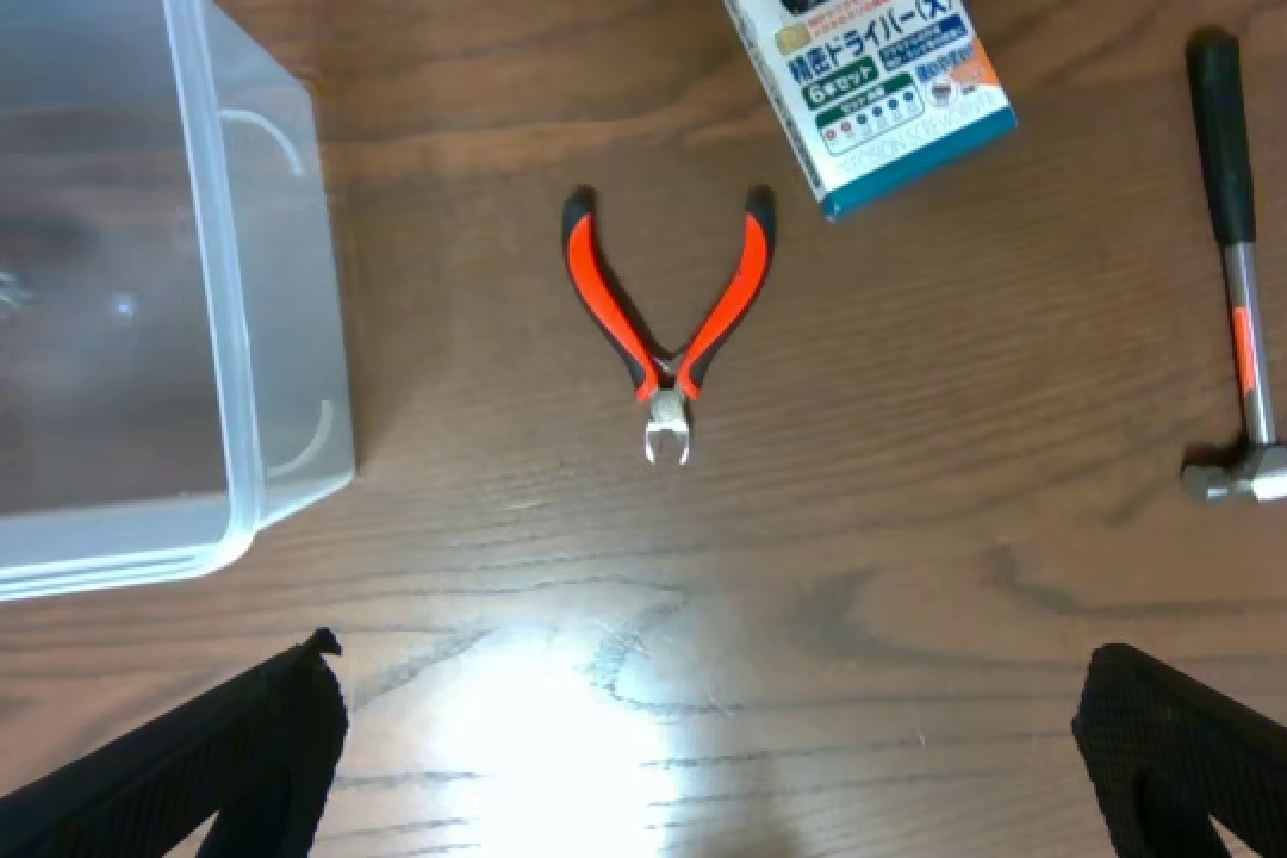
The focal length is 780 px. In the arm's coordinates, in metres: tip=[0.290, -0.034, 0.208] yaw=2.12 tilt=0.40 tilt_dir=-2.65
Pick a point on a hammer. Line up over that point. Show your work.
Hammer: at (1269, 477)
Spot straight below the gripper: (694, 497)
Offset right in the image ≈ 0.225 m
Offset up in the image ≈ 0.010 m
Image right, in the arm's axes = (cos(yaw), sin(yaw)) = (cos(2.12), sin(2.12)) = (-0.522, 0.853)
Image up, in the arm's axes = (-sin(yaw), cos(yaw)) = (-0.853, -0.522)
Move = offset right × image right + offset up × image up = 0.225 × (-0.522, 0.853) + 0.010 × (-0.853, -0.522) = (-0.126, 0.187) m
Goal = tip + move = (0.290, -0.034) + (-0.126, 0.187) = (0.164, 0.153) m
Length of the move = √((-0.126)² + 0.187²) = 0.225 m
Lined up to begin with (within 0.02 m)? 0.225 ≥ 0.02, so no
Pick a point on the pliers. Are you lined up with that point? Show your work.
Pliers: at (666, 377)
Spot straight below the gripper: (694, 497)
Offset right in the image ≈ -0.011 m
Offset up in the image ≈ 0.048 m
Image right, in the arm's axes = (cos(yaw), sin(yaw)) = (cos(2.12), sin(2.12)) = (-0.522, 0.853)
Image up, in the arm's axes = (-sin(yaw), cos(yaw)) = (-0.853, -0.522)
Move = offset right × image right + offset up × image up = -0.011 × (-0.522, 0.853) + 0.048 × (-0.853, -0.522) = (-0.035, -0.034) m
Goal = tip + move = (0.290, -0.034) + (-0.035, -0.034) = (0.255, -0.068) m
Length of the move = √((-0.035)² + (-0.034)²) = 0.049 m
Lined up (within 0.02 m)? 0.049 ≥ 0.02, so no
